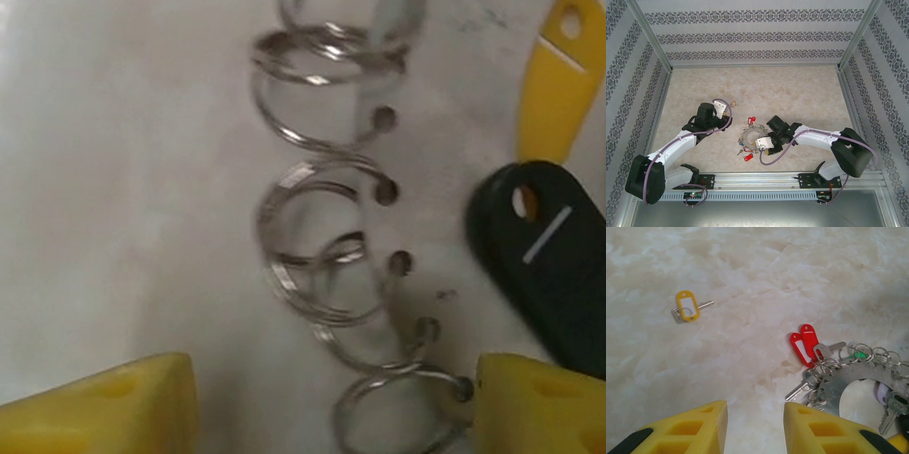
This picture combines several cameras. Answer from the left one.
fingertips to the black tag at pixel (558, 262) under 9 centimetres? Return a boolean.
true

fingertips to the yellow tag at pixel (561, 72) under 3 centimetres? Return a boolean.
false

